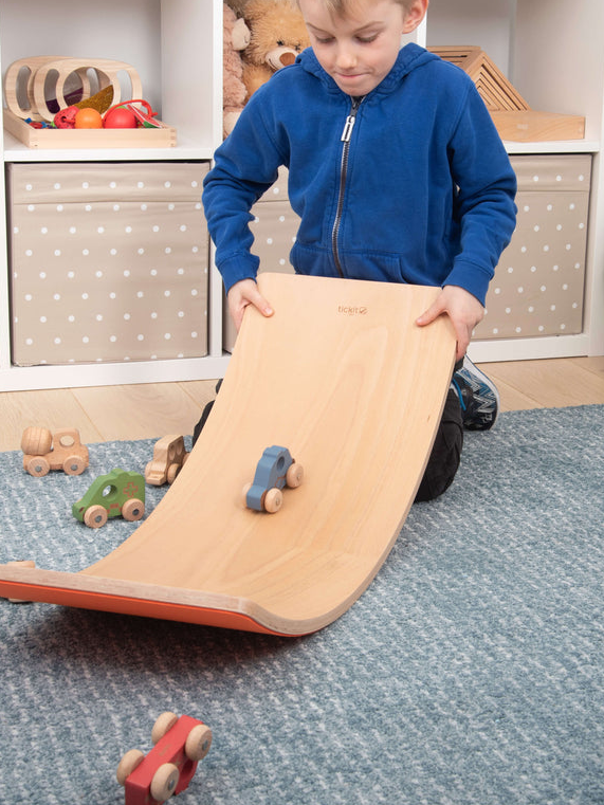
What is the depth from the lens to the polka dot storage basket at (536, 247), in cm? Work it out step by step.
Edge pixels: (538, 155), (528, 336)
Real span across the view ≈ 30.3 cm
Span in pixels = √((538 - 528)² + (336 - 155)²) = 181 px
Focal length ≈ 1180 px
Depth = focal length × real span / span in pixels = 1180 × 30.3 / 181 = 197.5 cm
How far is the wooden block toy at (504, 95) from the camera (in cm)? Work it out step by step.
Edge pixels: (427, 46), (566, 139)
Real span across the view ≈ 28.0 cm
Span in pixels = √((566 - 427)² + (139 - 46)²) = 167 px
Depth = focal length × real span / span in pixels = 1180 × 28.0 / 167 = 197.8 cm
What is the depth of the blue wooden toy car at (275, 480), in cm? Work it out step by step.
Edge pixels: (288, 448), (264, 512)
Real span across the view ≈ 6.8 cm
Span in pixels = √((288 - 264)² + (512 - 448)²) = 68 px
Depth = focal length × real span / span in pixels = 1180 × 6.8 / 68 = 118.0 cm
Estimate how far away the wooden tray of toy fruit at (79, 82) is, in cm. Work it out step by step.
Edge pixels: (5, 128), (175, 129)
Real span across the view ≈ 26.4 cm
Span in pixels = √((175 - 5)² + (129 - 128)²) = 170 px
Depth = focal length × real span / span in pixels = 1180 × 26.4 / 170 = 183.2 cm
